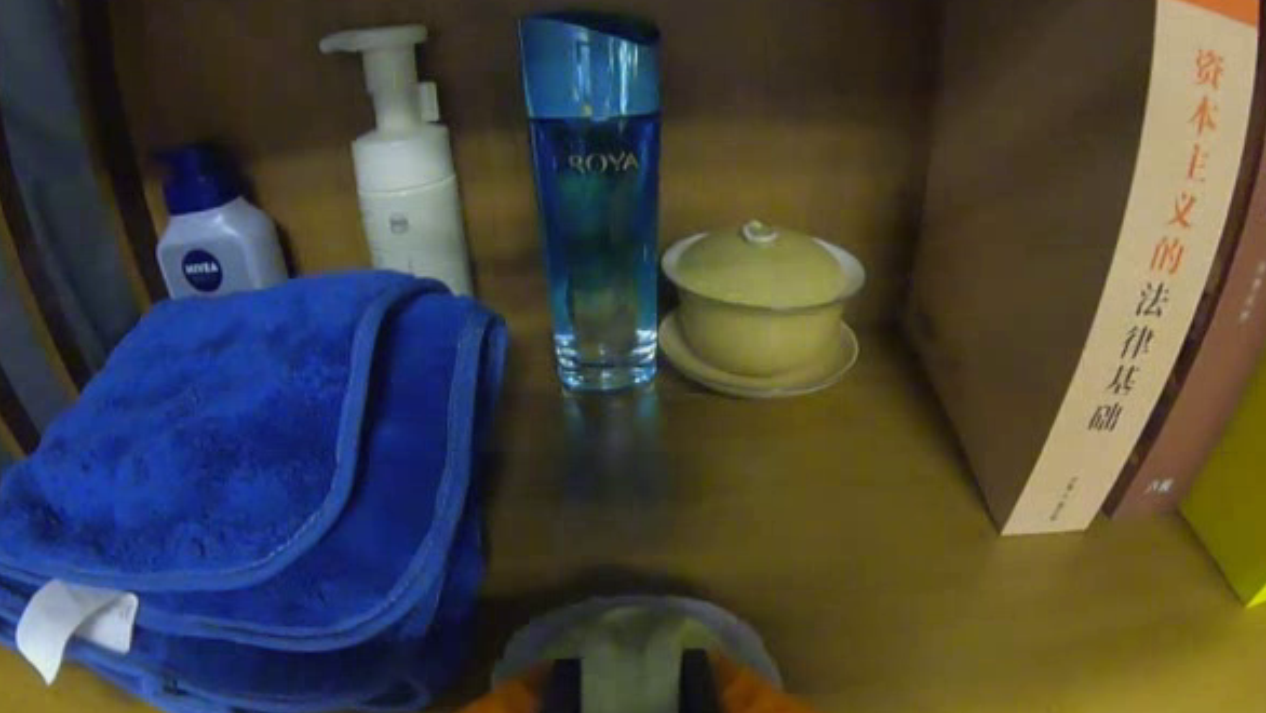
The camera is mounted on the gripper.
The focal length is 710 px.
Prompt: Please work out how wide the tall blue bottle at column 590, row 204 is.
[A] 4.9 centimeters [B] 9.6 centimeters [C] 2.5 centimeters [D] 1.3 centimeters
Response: A

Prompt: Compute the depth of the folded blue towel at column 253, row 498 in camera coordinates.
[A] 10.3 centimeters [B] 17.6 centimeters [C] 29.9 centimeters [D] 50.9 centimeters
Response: B

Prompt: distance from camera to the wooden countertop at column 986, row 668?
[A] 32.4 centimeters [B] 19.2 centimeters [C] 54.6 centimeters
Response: B

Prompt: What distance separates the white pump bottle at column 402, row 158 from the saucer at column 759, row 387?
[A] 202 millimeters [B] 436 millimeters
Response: A

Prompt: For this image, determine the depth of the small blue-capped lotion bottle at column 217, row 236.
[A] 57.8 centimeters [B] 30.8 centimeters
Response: B

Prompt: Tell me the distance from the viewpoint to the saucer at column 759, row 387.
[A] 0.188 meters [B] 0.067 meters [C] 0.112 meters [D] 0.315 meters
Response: D

